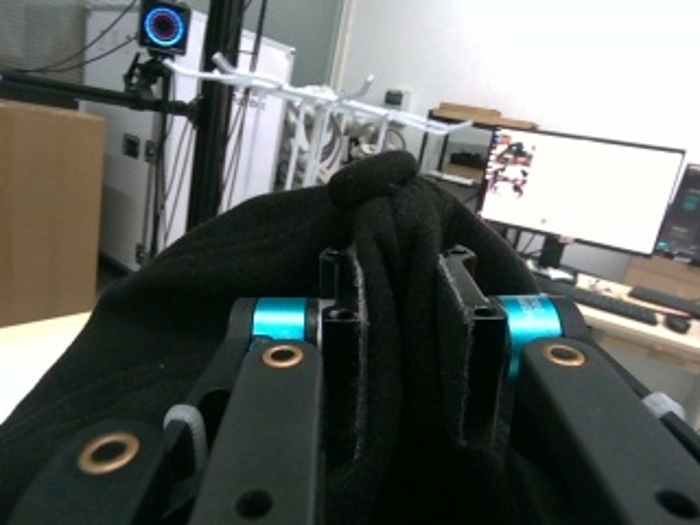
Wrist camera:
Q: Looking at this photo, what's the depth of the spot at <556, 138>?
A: Approximately 1.677 meters
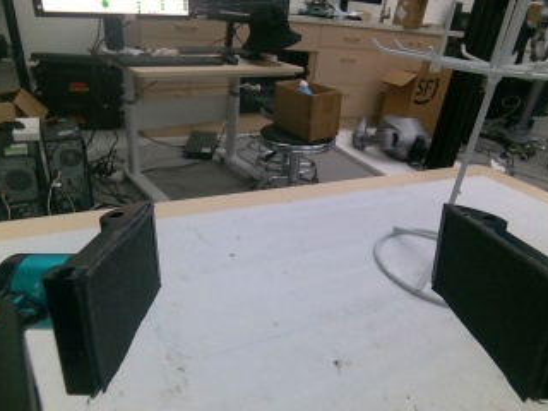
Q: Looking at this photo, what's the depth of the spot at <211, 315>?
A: Approximately 0.313 meters
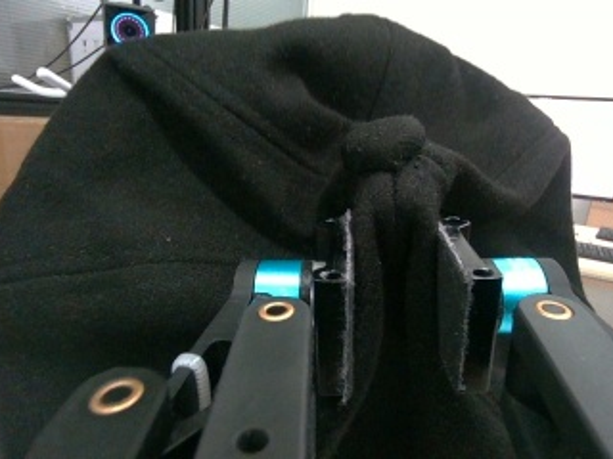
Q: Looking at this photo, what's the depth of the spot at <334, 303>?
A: Approximately 0.081 meters
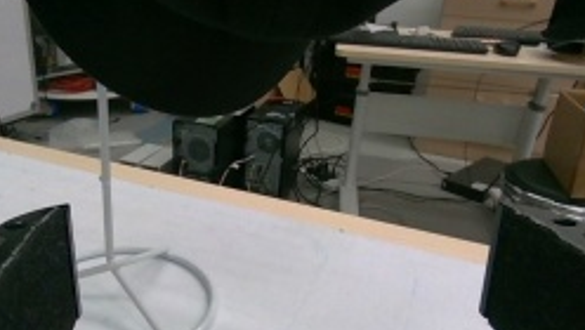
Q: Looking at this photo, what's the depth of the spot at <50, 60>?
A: Approximately 2.751 meters
